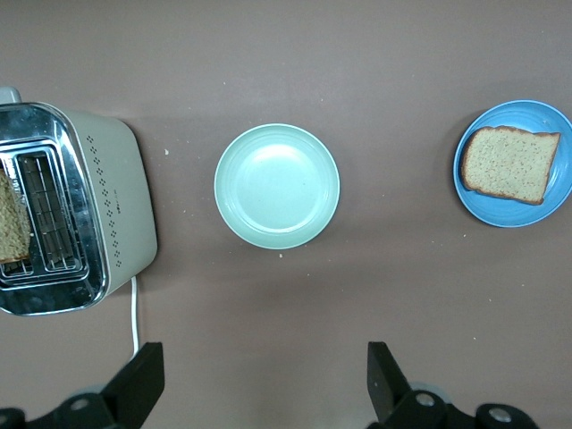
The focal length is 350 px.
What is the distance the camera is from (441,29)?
52.4cm

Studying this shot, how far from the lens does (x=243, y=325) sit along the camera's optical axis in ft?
2.01

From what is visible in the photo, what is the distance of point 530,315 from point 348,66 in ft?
1.75

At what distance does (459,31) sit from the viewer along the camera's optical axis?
52.4 centimetres

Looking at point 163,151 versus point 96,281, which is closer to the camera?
point 96,281

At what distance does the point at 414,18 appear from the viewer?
0.52 m

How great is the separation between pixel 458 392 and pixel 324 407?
247 mm

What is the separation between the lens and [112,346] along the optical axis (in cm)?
62.0

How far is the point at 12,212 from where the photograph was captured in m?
0.40

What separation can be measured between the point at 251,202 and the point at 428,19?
15.41 inches

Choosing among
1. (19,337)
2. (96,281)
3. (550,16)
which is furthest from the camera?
(19,337)

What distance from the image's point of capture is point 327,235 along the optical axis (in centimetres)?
58.3

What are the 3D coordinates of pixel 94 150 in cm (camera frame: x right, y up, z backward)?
(-23.7, 8.2, -41.8)

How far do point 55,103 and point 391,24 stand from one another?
54.1 cm

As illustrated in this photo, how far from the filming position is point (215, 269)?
1.950 feet

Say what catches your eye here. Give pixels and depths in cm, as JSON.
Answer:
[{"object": "toaster", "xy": [72, 210], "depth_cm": 39.5}, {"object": "blue plate", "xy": [559, 201], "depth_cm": 54.4}]

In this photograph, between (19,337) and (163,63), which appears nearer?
(163,63)

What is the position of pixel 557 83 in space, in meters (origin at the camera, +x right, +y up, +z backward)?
(0.418, 0.210, -0.535)
